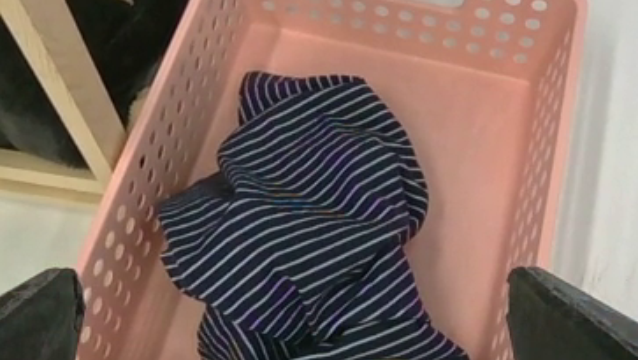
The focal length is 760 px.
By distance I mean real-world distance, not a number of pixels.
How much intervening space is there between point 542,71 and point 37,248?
1.047 ft

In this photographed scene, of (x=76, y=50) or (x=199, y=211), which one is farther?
(x=199, y=211)

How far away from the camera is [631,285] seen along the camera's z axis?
0.429 meters

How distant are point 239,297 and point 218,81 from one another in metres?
0.171

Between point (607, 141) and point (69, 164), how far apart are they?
1.039ft

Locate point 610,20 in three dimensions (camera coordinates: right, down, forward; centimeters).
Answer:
(19.4, -10.6, 51.2)

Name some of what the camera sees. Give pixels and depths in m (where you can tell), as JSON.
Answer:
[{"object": "pink basket", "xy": [542, 123]}, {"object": "navy striped underwear", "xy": [313, 248], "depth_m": 0.348}]

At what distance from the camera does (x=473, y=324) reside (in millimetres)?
416

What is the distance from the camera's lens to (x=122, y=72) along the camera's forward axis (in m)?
0.434

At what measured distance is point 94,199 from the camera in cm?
42.7

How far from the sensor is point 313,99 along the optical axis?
42.5cm

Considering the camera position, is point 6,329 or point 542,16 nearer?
point 6,329

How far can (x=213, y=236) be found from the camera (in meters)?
0.346

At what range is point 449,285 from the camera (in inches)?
16.78

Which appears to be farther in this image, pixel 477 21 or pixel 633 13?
pixel 633 13

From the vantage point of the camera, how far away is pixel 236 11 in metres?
0.472

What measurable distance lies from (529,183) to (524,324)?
288 mm

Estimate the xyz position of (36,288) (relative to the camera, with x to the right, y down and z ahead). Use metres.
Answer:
(-0.048, 0.018, 0.126)
